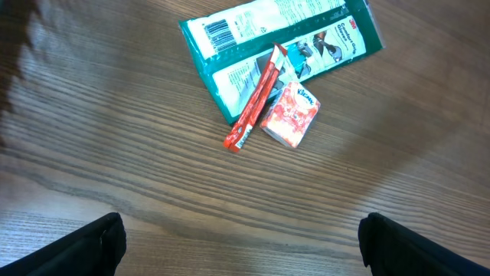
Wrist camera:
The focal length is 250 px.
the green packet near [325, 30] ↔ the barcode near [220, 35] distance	158 millimeters
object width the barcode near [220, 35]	29 millimeters
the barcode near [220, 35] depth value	313 millimeters
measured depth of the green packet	359 millimeters
